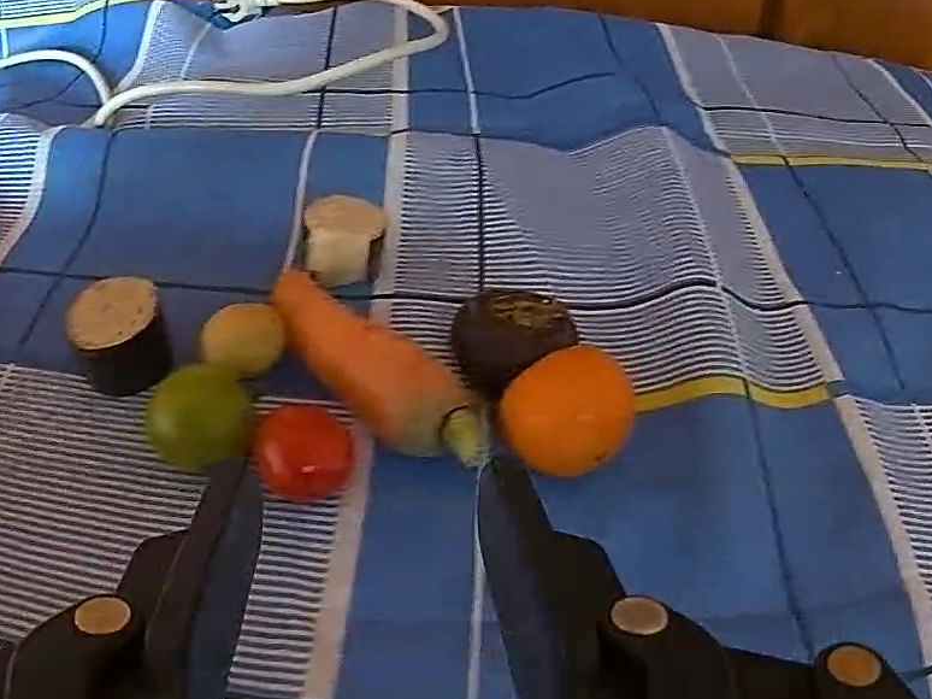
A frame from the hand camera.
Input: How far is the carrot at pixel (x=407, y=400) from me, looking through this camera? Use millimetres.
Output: ~215 millimetres
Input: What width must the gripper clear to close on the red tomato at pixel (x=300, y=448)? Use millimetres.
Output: ~29 millimetres
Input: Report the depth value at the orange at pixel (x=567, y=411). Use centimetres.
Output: ~20.2 centimetres
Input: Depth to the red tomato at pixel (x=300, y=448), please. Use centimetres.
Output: ~20.8 centimetres
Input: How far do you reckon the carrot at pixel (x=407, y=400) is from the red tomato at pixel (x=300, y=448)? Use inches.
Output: ~1.3 inches
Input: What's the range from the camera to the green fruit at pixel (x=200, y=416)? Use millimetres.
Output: ~212 millimetres
